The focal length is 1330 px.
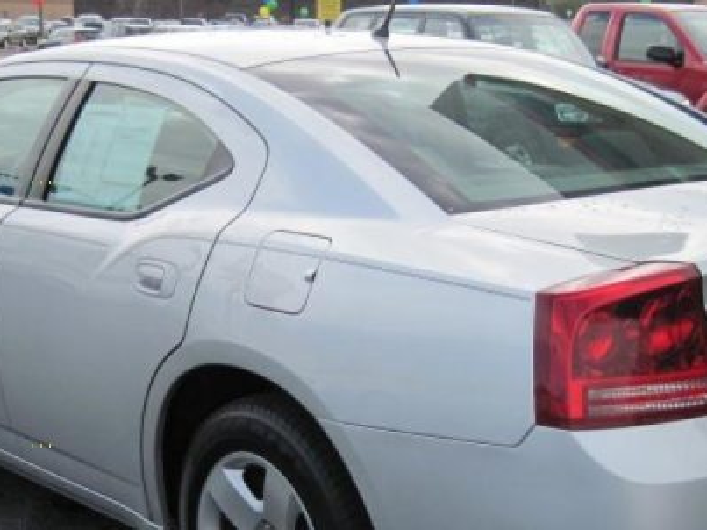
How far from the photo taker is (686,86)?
44.4 ft

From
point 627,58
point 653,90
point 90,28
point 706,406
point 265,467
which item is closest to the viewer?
point 706,406

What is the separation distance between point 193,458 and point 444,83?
1.30m

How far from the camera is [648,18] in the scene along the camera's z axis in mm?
14201

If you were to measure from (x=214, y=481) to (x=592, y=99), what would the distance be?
1.64m

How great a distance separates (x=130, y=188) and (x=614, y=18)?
11.4m

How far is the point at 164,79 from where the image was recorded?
3930 millimetres

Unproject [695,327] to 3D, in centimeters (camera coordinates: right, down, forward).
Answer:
(70, 13, 269)

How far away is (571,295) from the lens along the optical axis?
2.66m

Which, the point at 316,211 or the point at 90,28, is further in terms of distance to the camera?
the point at 90,28

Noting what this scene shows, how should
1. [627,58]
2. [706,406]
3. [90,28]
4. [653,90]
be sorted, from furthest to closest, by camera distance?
1. [90,28]
2. [627,58]
3. [653,90]
4. [706,406]

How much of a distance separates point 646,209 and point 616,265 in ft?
1.72

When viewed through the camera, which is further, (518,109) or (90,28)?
(90,28)

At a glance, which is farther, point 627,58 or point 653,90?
point 627,58

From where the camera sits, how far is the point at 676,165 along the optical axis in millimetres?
3694

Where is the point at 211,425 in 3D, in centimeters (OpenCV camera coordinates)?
(-36, 41, 336)

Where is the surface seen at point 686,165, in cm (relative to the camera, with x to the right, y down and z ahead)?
(93, -28, 372)

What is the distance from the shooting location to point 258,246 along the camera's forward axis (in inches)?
130

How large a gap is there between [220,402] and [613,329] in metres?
1.23

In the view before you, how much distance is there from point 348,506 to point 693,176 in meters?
1.38

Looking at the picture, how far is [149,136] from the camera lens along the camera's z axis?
3906mm

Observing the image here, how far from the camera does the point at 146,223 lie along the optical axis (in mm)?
3700

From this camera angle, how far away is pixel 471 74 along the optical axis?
3.98 metres
